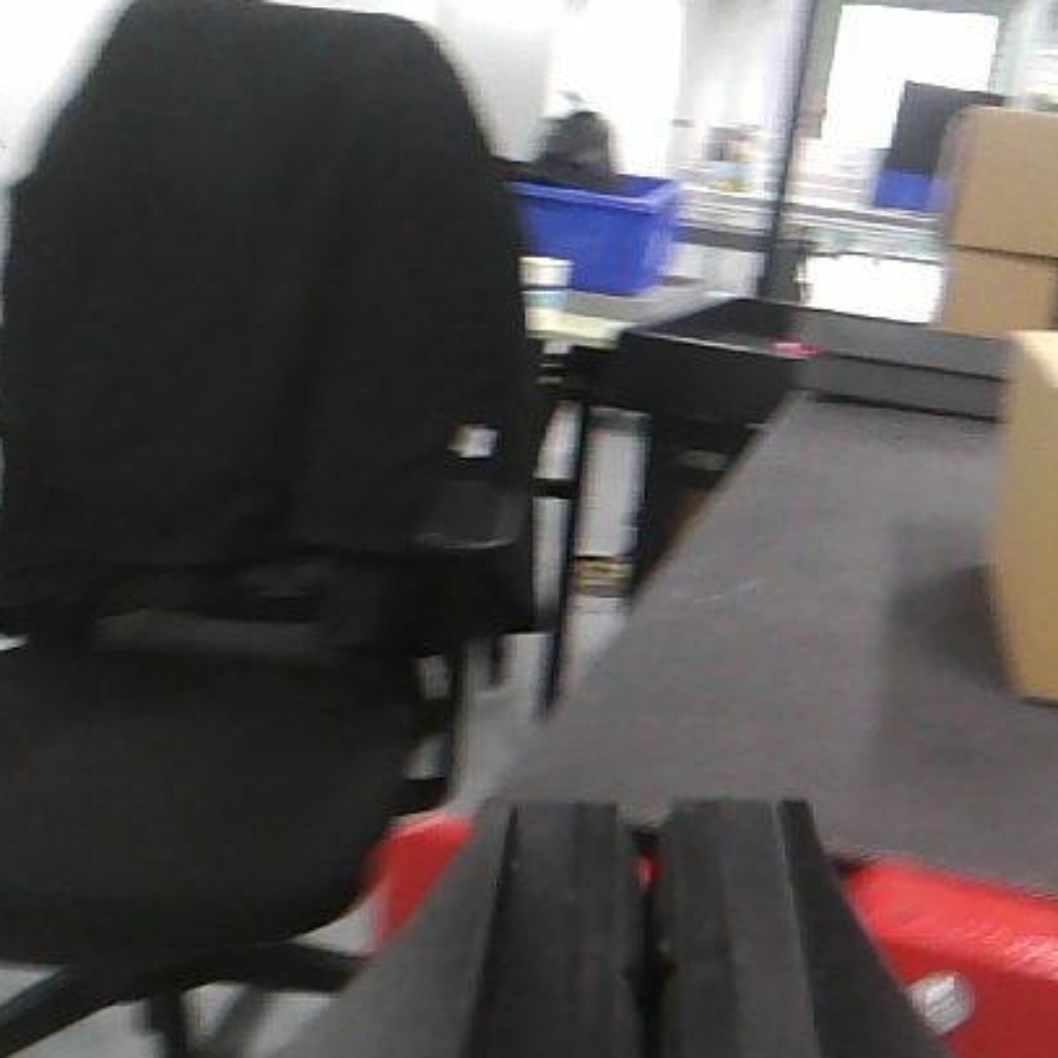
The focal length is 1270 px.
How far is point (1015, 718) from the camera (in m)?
0.585
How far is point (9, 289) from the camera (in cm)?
116.9
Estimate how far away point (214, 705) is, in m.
1.212
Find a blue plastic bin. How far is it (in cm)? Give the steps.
Location: (614, 237)
Endpoints: (596, 193), (596, 289)
Span in pixels = 289 − 193 = 96 px
True span ≈ 14.9 cm
Depth = focal length × true span / span in pixels = 1270 × 14.9 / 96 = 197.1 cm
